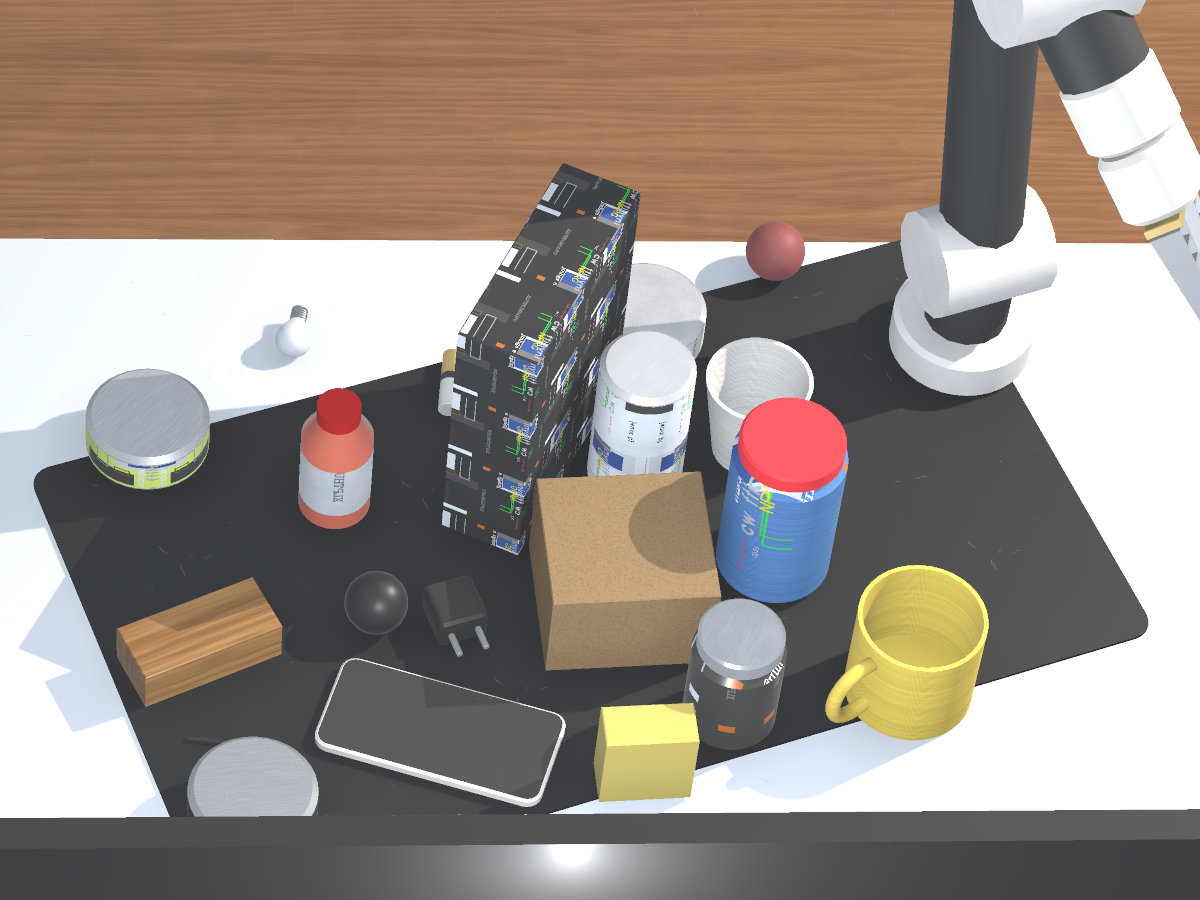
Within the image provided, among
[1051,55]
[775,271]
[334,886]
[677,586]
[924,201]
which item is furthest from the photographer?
[924,201]

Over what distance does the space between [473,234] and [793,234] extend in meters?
1.048

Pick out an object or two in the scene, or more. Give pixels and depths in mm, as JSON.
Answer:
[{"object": "bottle", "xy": [336, 461], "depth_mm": 3174}, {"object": "ball", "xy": [775, 250], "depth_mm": 3368}]

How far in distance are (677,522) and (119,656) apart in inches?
15.09

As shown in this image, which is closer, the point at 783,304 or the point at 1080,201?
the point at 783,304

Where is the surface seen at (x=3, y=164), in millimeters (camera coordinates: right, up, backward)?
(-557, 266, -4399)

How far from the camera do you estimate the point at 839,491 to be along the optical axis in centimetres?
314.8

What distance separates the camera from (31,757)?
310.0cm

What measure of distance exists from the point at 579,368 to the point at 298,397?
228mm

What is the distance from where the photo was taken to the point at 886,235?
4430mm

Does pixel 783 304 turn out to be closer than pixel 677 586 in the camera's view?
No

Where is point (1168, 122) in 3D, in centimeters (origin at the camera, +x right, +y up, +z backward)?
(34.4, 19.8, -285.4)

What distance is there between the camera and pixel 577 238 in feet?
10.288

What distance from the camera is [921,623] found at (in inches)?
125.84

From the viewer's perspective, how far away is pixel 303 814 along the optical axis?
3044mm

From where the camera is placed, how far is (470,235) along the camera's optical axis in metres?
4.390

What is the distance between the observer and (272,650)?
124.15 inches

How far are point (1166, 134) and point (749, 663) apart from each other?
0.464 meters
